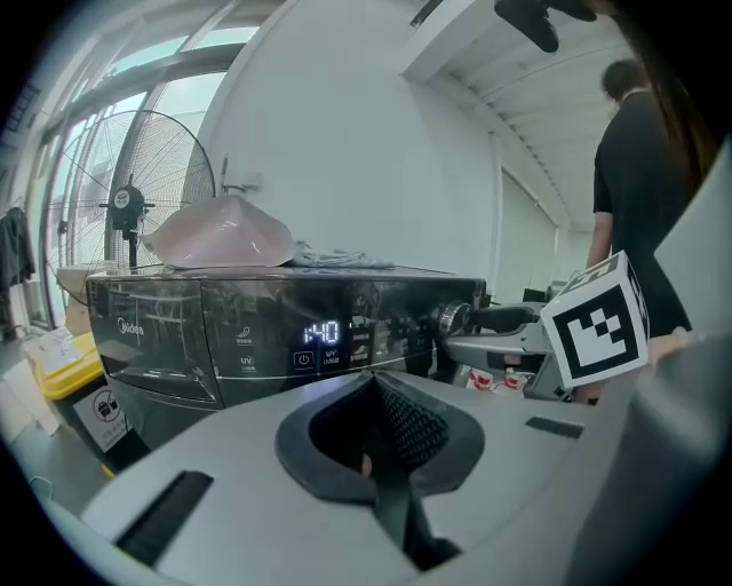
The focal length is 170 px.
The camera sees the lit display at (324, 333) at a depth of 15.2 cm.
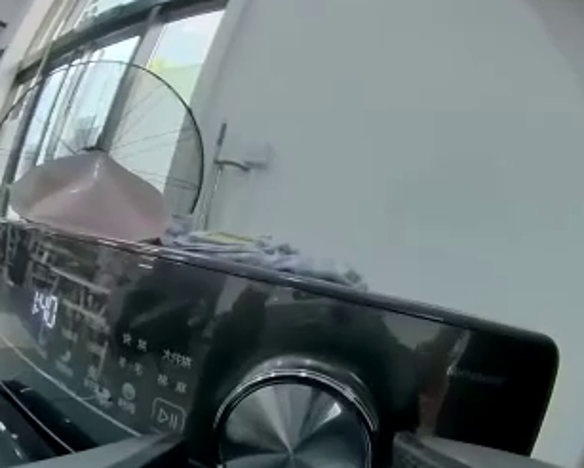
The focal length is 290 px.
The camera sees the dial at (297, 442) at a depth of 8.1 cm.
